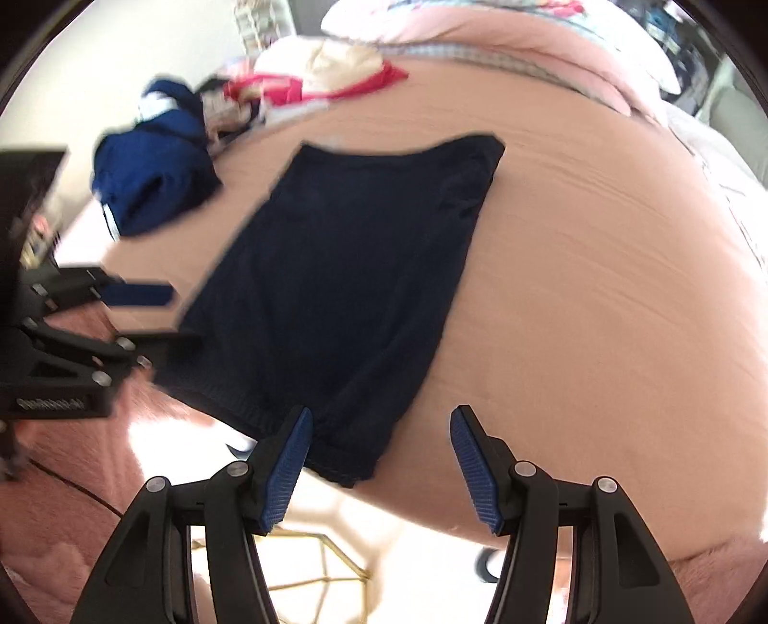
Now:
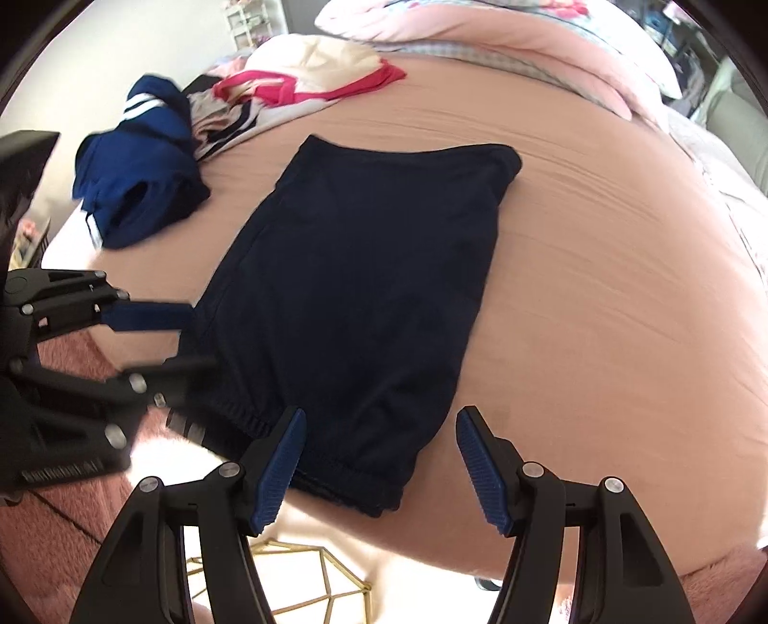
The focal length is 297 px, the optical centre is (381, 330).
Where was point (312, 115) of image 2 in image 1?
[317, 114]
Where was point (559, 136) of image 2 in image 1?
[554, 129]
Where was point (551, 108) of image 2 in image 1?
[554, 104]
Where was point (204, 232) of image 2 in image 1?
[211, 220]
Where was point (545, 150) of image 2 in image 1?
[533, 143]
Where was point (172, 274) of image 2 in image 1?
[181, 255]
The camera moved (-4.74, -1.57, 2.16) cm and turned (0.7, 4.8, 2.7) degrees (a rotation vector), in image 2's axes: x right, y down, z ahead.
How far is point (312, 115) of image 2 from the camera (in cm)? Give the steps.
Same point in image 1: (317, 114)
Lens distortion: too large to triangulate
Estimated depth ≈ 35.5 cm
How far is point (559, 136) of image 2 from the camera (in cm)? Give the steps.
Same point in image 1: (554, 129)
Lens distortion: too large to triangulate
Estimated depth ≈ 29.7 cm
